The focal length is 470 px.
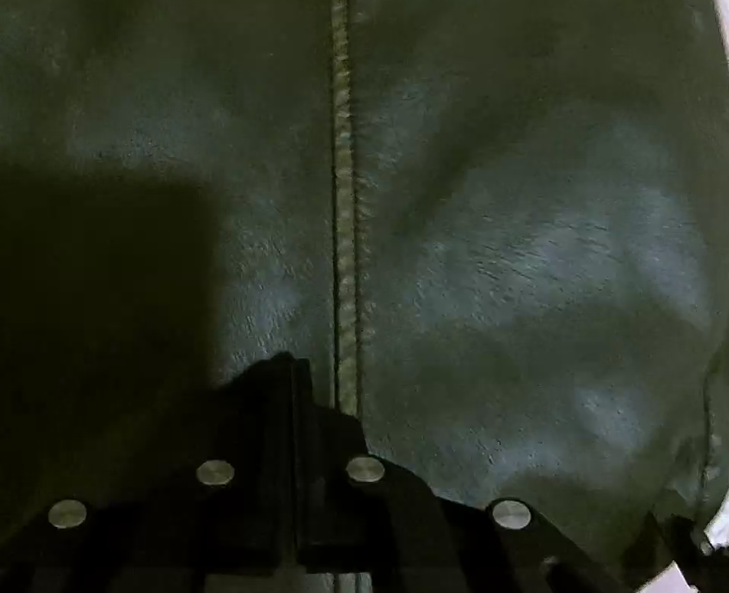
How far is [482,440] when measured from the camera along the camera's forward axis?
151 millimetres

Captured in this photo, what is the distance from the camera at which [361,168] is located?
0.13m

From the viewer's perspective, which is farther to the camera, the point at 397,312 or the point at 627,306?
the point at 627,306

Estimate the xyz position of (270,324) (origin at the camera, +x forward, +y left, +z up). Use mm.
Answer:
(124, 25, -8)

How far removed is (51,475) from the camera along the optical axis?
4.28 inches

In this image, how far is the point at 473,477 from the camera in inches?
5.95

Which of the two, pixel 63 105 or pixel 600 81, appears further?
pixel 600 81

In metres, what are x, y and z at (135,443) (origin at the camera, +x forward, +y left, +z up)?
(0.113, 0.061, -0.041)

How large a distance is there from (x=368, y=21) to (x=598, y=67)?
4.12 inches

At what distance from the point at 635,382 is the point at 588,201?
82 millimetres

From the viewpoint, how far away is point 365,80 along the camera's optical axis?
0.443 ft

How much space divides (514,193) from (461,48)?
53 mm

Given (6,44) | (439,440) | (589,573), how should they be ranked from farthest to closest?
1. (439,440)
2. (6,44)
3. (589,573)

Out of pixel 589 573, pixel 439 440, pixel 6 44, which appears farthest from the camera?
pixel 439 440

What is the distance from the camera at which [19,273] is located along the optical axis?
100mm

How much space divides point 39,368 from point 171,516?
0.07 m

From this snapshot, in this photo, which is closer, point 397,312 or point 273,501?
point 273,501

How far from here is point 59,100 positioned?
99 mm

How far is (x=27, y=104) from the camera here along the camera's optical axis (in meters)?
0.10

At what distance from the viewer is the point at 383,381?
0.14m

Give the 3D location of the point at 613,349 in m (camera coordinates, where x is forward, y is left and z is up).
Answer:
(0.174, -0.103, -0.023)

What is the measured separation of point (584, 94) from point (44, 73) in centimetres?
19.1
